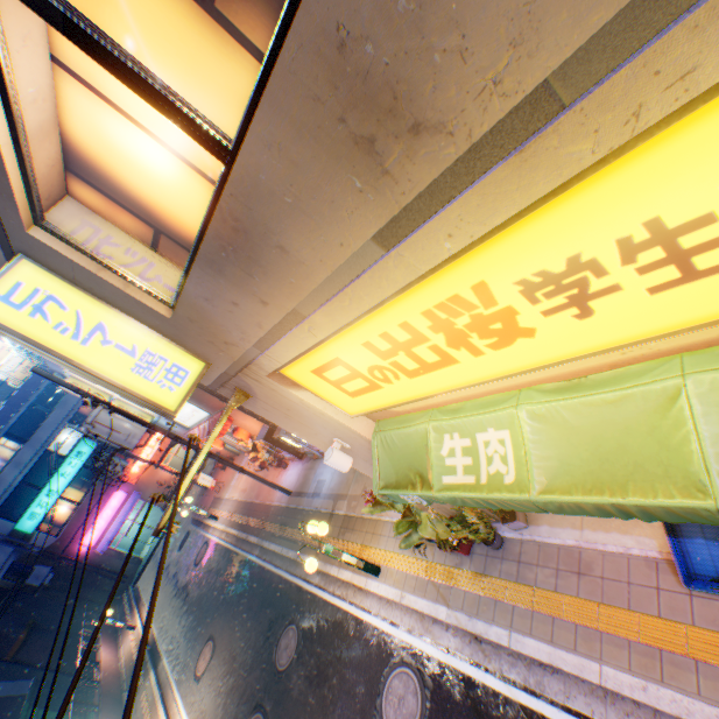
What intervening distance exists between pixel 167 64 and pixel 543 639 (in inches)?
317

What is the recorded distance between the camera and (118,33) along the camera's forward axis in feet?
8.53

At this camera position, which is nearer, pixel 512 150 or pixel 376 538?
pixel 512 150

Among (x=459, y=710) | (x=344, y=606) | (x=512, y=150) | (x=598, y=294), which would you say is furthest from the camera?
(x=344, y=606)

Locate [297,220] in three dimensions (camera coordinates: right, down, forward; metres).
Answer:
(-0.43, -0.96, 2.59)

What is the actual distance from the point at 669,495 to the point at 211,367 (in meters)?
5.39

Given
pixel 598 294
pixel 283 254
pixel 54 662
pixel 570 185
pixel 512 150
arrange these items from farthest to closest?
pixel 54 662 > pixel 283 254 > pixel 598 294 > pixel 570 185 > pixel 512 150

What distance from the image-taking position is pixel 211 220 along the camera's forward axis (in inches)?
121

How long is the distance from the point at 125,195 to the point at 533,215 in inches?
160

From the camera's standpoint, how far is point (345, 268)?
2821mm

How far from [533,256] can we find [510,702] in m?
6.82

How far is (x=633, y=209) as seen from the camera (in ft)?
6.23

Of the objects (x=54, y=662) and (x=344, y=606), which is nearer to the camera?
(x=344, y=606)

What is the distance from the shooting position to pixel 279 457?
18.7m

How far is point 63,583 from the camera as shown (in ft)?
101

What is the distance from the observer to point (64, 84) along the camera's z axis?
311 centimetres

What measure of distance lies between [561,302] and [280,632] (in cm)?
1287

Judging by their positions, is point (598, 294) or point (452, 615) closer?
point (598, 294)

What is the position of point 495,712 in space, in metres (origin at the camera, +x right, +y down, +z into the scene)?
(2.10, 5.45, 5.69)

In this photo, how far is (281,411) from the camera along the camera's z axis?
6.20 metres

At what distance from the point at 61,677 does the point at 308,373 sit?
66480 mm

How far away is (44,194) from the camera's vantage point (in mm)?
3945

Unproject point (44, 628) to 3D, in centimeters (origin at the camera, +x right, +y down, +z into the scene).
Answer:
(-2218, 1898, 2640)
